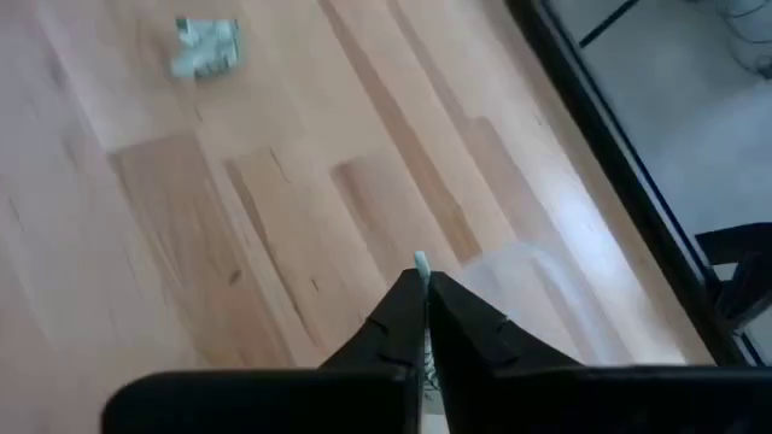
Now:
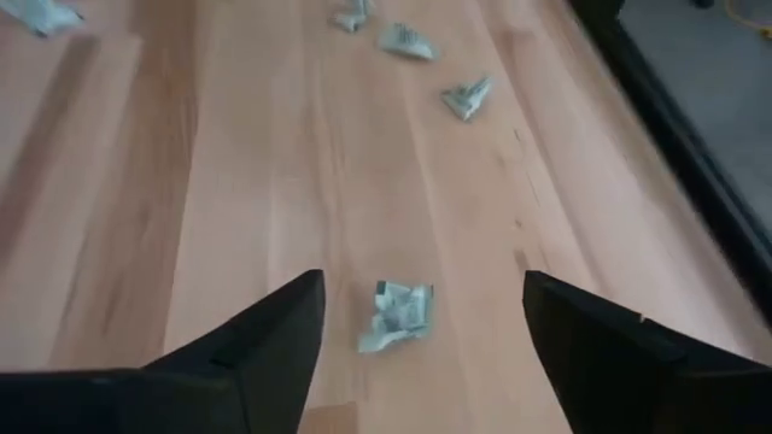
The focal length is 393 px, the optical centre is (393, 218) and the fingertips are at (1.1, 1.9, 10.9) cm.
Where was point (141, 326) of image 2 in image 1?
out of view
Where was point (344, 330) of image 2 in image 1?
[155, 65]
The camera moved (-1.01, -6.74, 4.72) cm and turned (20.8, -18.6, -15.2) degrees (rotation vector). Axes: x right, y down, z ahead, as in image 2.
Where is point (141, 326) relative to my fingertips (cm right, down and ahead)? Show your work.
Same point in image 1: out of view, so can't triangulate
Depth ~ 17.3 cm
Right of the camera = (x - centre x) * depth / focal length = (141 - 393) * 17.3 / 393 = -11.1 cm
Down from the camera = (y - centre y) * depth / focal length = (326 - 218) * 17.3 / 393 = 4.8 cm
From the fingertips = (right, down, depth) - fingertips = (-11.1, 4.8, 17.3) - (1.1, 1.9, 10.9) = (-12.2, 2.9, 6.4) cm
Would closing now pinch that exact spot? no
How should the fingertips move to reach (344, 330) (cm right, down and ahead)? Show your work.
Same point in image 1: (155, 65)
Lens distortion: small
Corrected for the turn = (155, 65) rotated by (-20.8, 18.6, 15.2) degrees = (337, 192)
Shift in y = 192 - 330 = -138 px
Pixels from centre = 192 - 218 = -26 px
Depth = (focal length * move down - pixels from centre * move ahead) / shift = (393 * (-6.74) - (-26) * 4.72) / (-138) = (-2648.82 - (-122.72)) / (-138) = -2526.1 / (-138) = 18.3 cm
Right of the camera = (x - centre x) * depth / focal length = (344 - 393) * 18.3 / 393 = -2.3 cm
Down from the camera = (y - centre y) * depth / focal length = (330 - 218) * 18.3 / 393 = 5.2 cm
From the fingertips = (right, down, depth) - fingertips = (-2.3, 5.2, 18.3) - (1.1, 1.9, 10.9) = (-3.4, 3.3, 7.4) cm
Would closing now pinch that exact spot? no
